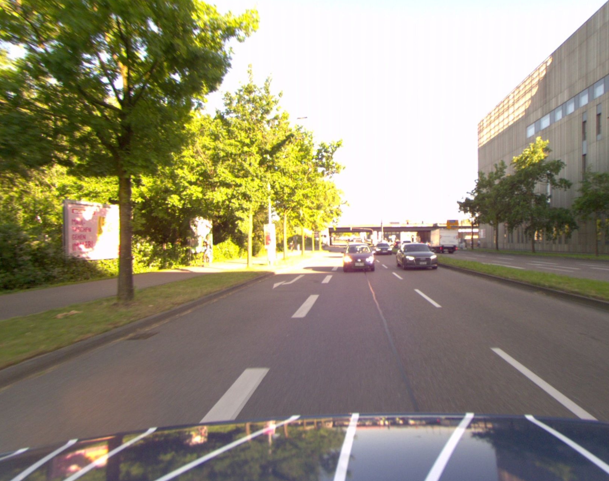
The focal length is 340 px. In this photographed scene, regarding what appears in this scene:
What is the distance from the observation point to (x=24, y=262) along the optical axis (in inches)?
588

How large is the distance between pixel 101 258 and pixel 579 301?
20.4m

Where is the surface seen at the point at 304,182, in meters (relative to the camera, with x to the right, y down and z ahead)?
(0.28, -4.54, 26.98)

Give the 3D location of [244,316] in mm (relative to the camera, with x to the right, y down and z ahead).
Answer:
(-1294, 1789, 8236)

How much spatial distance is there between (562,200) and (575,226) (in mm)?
9103

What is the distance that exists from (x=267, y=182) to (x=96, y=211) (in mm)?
8728

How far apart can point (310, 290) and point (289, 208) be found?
1689cm

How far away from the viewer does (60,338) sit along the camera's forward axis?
22.2 ft

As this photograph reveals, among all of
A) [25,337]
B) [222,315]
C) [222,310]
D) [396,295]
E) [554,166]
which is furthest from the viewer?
[554,166]

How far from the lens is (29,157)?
7.37m

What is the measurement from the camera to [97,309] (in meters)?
9.58

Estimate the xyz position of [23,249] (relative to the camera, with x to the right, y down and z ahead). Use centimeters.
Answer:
(-1052, 36, 1491)

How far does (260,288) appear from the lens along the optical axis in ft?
43.9

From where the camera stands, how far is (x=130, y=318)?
7.97 metres

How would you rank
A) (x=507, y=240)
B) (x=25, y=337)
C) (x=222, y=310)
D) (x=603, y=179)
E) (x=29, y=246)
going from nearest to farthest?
(x=25, y=337)
(x=222, y=310)
(x=29, y=246)
(x=603, y=179)
(x=507, y=240)

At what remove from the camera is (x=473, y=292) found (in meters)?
9.60

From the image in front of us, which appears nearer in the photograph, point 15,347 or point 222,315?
point 15,347

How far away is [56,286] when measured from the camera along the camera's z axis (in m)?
15.3

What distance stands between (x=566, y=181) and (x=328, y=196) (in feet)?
84.7

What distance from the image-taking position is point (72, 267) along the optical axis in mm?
16996

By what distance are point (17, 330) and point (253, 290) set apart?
6.53 m

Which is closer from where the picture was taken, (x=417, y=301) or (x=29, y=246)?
(x=417, y=301)

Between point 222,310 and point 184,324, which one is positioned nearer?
point 184,324
